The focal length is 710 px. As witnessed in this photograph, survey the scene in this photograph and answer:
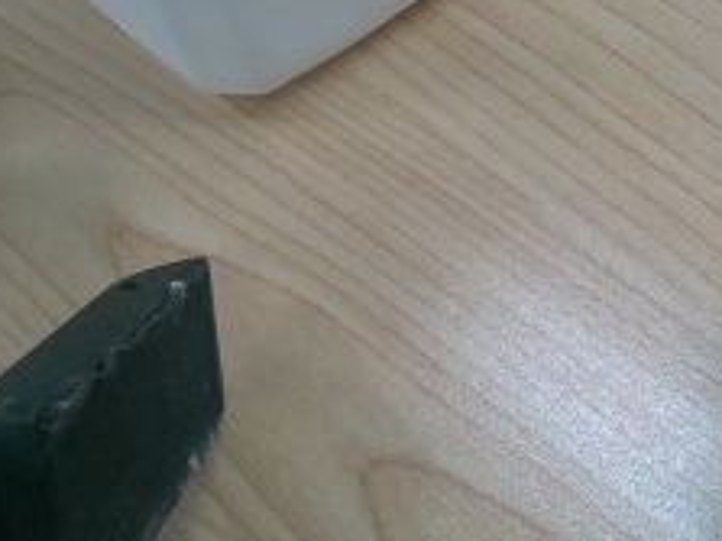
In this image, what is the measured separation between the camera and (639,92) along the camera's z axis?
12.0cm

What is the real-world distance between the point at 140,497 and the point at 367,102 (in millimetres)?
78

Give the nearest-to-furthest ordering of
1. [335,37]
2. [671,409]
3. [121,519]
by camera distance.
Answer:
[121,519] → [671,409] → [335,37]

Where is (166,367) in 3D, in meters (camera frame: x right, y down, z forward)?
(-0.020, 0.010, 0.079)

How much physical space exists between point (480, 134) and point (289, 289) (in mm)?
42

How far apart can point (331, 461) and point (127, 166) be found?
63 mm

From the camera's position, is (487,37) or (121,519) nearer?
(121,519)

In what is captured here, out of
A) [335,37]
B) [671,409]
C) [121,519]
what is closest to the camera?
[121,519]

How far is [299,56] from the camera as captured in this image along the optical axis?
0.120 m

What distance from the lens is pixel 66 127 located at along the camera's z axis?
13.2 centimetres

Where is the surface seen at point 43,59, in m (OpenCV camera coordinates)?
(-0.059, -0.040, 0.141)

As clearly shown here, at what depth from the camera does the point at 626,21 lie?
12.8 centimetres

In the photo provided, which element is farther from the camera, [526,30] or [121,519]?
[526,30]

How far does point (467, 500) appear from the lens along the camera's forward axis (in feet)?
0.310

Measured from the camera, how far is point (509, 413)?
0.099 m

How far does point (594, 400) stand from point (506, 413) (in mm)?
13

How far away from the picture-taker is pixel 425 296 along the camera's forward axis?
10.8cm

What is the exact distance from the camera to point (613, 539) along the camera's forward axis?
0.089 m

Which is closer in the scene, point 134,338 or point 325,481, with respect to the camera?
point 134,338

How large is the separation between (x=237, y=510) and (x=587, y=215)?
6.8cm

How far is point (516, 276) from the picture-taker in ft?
0.353

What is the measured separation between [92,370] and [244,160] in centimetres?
6.4

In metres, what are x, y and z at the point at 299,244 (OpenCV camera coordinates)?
(-0.009, -0.004, 0.115)
